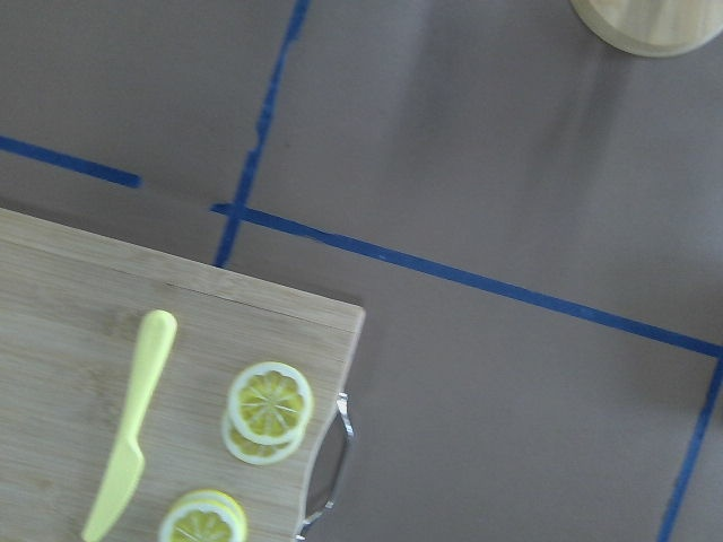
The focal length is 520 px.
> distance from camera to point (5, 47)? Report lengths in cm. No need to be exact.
~37 cm
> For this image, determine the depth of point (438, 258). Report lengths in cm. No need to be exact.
~40 cm
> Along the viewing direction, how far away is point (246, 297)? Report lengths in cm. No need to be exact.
~37 cm
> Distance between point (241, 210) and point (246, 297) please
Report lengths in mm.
~65 mm
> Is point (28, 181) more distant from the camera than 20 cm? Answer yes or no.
yes
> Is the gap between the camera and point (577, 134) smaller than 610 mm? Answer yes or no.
yes
